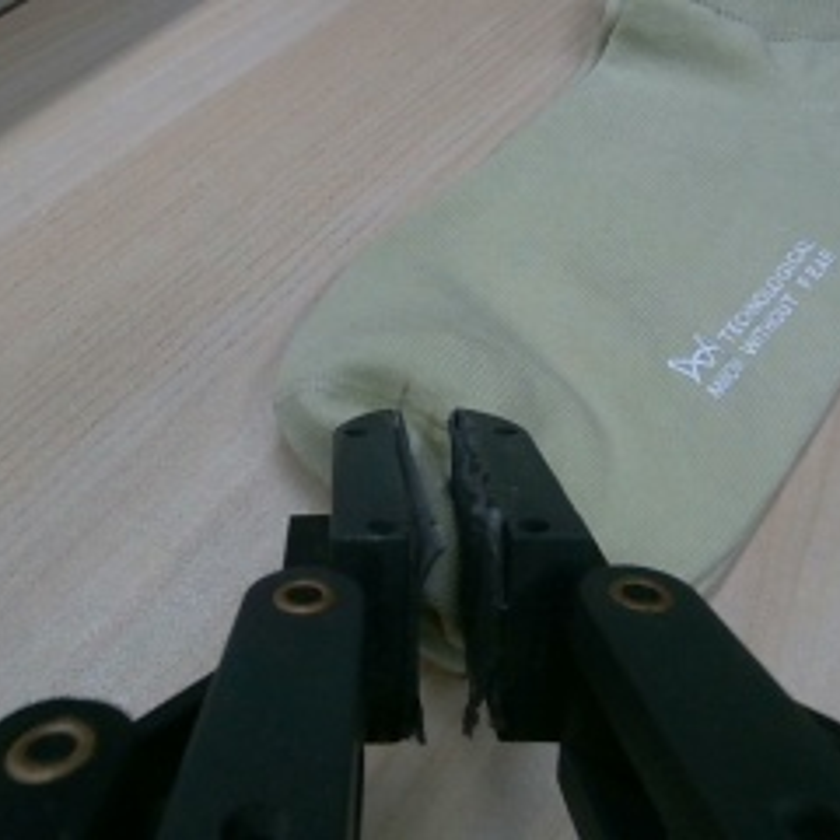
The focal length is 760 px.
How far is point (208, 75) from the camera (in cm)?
16.9
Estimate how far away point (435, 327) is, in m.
0.119
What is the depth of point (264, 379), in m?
0.131
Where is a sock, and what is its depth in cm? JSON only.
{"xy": [628, 295], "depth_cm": 13.0}
